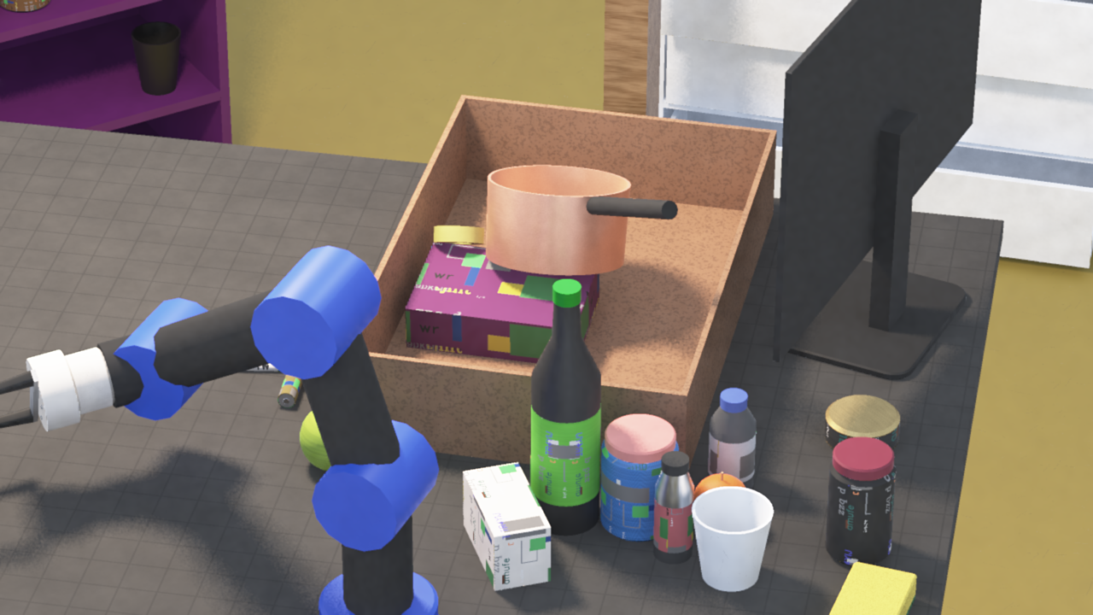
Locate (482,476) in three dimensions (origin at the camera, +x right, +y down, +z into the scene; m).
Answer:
(-0.070, 0.184, 4.216)

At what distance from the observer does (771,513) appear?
13.571 ft

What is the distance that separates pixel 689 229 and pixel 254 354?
0.921 meters

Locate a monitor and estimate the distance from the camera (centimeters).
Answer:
[866, 179], 444.5 centimeters

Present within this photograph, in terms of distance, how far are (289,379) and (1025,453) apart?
5.792 ft

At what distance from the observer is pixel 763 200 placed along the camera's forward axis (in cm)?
471.7

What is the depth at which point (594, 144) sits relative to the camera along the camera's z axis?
481.9 centimetres

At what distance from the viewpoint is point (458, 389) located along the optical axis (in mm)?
4329

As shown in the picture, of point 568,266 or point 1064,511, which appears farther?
point 1064,511

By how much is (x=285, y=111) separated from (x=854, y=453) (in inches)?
109.27

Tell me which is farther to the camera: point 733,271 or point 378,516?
point 733,271

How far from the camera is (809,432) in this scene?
4418 mm

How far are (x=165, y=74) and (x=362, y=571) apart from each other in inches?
95.56

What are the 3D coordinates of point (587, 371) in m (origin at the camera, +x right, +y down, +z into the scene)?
(0.045, 0.069, 4.153)

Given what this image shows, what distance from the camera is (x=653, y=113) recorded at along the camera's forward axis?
612.2 cm

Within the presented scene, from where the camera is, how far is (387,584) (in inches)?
158.94

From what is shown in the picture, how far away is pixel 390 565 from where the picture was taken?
13.211ft

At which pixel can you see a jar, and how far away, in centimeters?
(861, 501), 414.7 centimeters

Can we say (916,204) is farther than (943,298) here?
Yes
